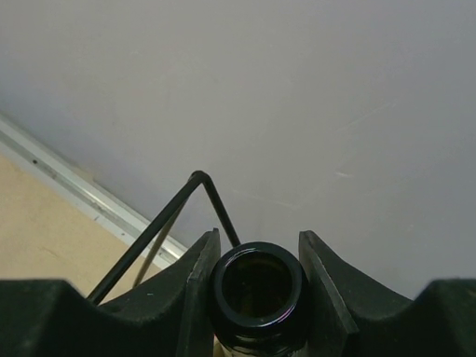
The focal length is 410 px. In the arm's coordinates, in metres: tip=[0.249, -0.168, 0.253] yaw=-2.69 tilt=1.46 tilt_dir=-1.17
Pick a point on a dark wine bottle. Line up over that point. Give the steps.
Dark wine bottle: pixel (259, 287)
Spot straight below the gripper: below the picture
Gap right in the picture ≈ -0.006 m
Gap up in the picture ≈ -0.024 m (as if seen from straight overhead; perspective puts the point's pixel above the landing spot)
Picture right, in the arm's axes = (cos(yaw), sin(yaw)) = (cos(-2.69), sin(-2.69)) = (-0.900, -0.436)
Picture up, in the arm's axes = (-sin(yaw), cos(yaw)) = (0.436, -0.900)
Move = gap right · picture right + gap up · picture up = -0.006 · (-0.900, -0.436) + (-0.024) · (0.436, -0.900) = (-0.005, 0.024) m
New position = tip + move = (0.249, -0.168) + (-0.005, 0.024) = (0.244, -0.144) m
Distance to move = √((-0.005)² + 0.024²) = 0.025 m
Lined up before the move (within 0.02 m)? 0.025 ≥ 0.02, so no
